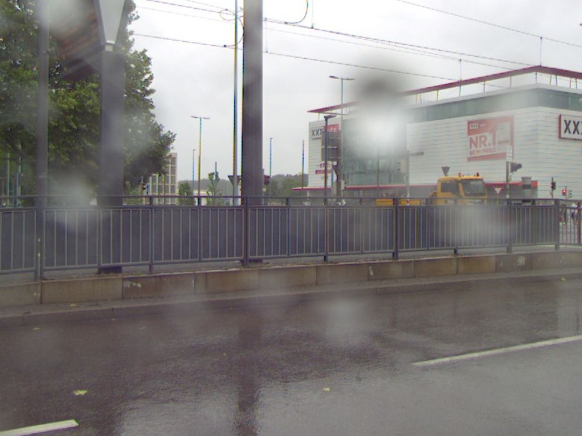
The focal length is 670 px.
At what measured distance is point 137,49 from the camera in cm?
3852

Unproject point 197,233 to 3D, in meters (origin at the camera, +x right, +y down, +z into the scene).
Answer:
(-1.25, 0.19, 8.75)

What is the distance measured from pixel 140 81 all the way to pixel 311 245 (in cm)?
3332

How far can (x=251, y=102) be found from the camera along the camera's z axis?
9.69m

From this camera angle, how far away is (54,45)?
9369 millimetres

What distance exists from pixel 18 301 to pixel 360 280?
15.9 ft

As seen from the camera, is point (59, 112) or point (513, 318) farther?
point (59, 112)

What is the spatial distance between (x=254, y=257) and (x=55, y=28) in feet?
14.1

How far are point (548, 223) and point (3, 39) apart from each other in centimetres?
3019

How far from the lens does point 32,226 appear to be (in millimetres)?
7598

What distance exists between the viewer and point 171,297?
27.2 ft

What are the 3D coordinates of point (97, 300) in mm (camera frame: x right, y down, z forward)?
(-2275, 931, 7712)

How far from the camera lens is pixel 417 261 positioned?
11094 millimetres

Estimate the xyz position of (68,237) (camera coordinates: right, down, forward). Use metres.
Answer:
(-2.67, 0.23, 7.79)

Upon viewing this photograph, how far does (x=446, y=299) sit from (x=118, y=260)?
5.85 meters

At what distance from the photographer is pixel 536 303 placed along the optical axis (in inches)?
527

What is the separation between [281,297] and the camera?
29.4 ft

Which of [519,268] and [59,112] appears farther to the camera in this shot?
[59,112]

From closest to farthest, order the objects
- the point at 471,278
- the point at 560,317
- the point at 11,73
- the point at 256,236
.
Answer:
the point at 256,236 → the point at 471,278 → the point at 560,317 → the point at 11,73

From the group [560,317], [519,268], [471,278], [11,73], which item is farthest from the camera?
[11,73]

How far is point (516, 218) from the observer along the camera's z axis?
42.1ft

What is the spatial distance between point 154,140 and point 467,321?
1936 inches

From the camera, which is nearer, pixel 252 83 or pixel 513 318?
pixel 252 83
